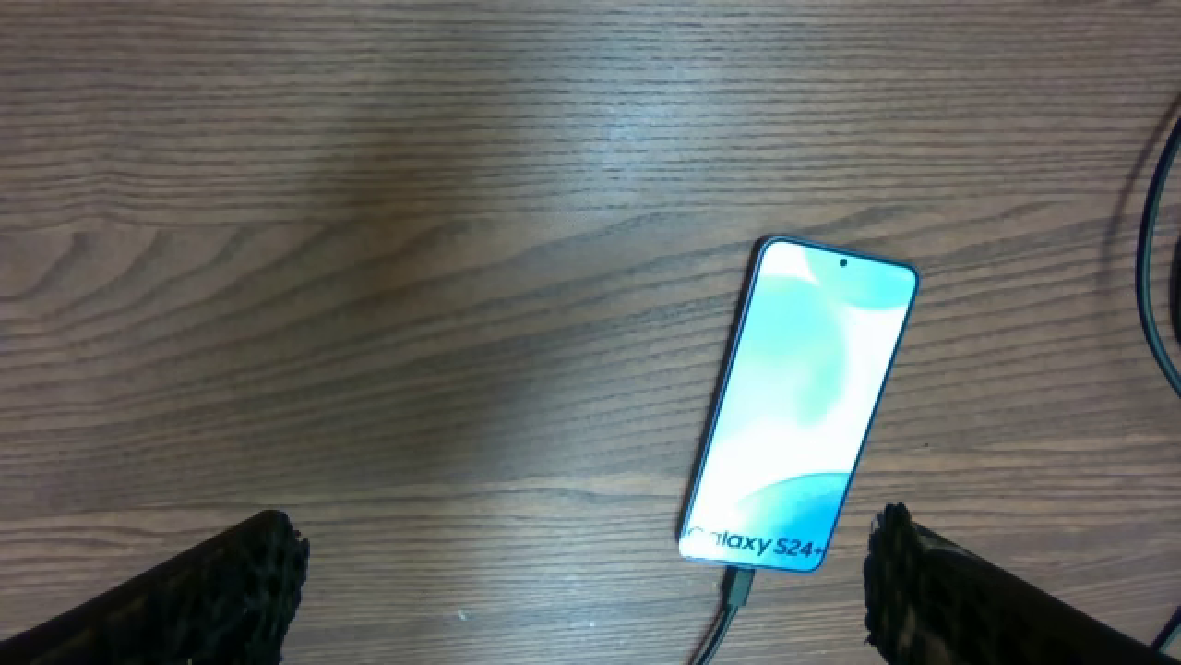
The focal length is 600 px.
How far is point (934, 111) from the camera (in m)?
0.254
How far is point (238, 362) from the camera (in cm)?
25.3
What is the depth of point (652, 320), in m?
0.266
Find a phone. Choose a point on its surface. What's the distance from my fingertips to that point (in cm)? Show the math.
Where the fingertips would meet: pixel (586, 546), depth ≈ 9.5 cm
Phone: pixel (831, 296), depth ≈ 26.1 cm
Ahead = object depth - fingertip depth = 26.1 - 9.5 = 16.6 cm
Right of the fingertips ≈ 10.5 cm
Down from the fingertips ≈ -5.0 cm
Straight-line distance = √(ahead² + right² + down²) = √(16.6² + 10.5² + (-5.0)²) = 20.3 cm
